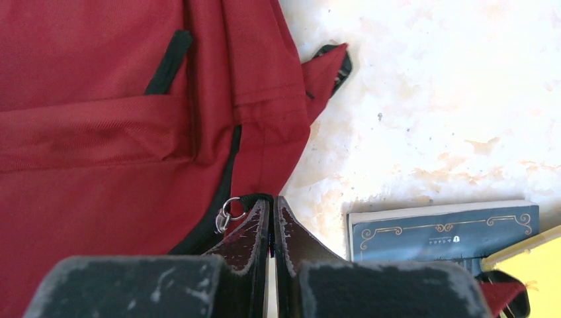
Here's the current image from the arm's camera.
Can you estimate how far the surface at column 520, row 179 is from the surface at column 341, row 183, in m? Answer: 0.145
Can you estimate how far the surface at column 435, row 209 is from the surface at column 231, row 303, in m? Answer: 0.229
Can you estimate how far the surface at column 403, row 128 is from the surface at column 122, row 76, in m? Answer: 0.217
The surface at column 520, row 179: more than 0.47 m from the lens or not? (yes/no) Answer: No
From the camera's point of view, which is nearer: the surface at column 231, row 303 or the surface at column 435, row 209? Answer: surface at column 231, row 303
